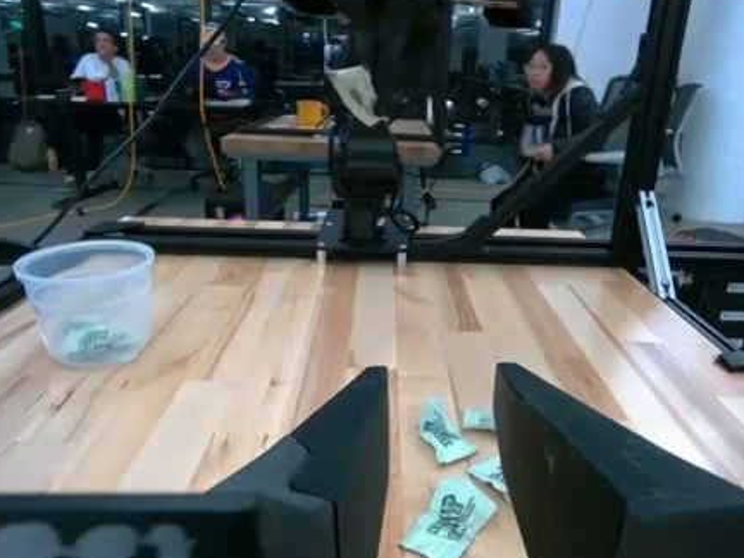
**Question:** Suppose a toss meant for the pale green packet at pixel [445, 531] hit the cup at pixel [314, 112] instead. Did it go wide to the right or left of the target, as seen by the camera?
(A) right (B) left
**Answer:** B

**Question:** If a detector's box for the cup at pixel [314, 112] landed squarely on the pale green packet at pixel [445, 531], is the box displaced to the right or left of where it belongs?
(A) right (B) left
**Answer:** A

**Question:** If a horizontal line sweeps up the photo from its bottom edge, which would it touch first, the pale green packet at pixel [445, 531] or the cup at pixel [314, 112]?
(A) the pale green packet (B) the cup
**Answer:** A

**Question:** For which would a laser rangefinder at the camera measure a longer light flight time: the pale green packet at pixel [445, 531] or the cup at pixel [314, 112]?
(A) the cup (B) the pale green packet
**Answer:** A

